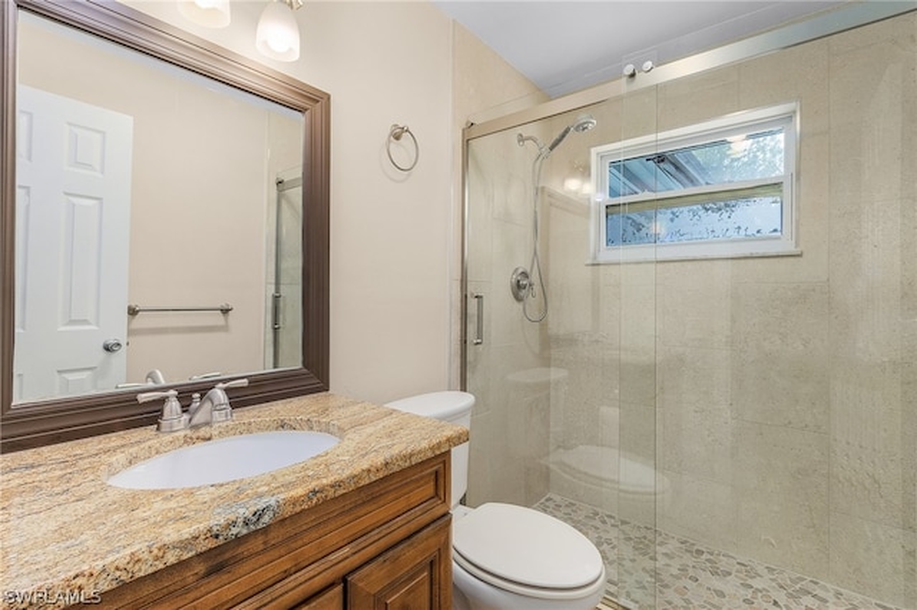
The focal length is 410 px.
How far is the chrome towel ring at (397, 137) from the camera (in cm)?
162.7
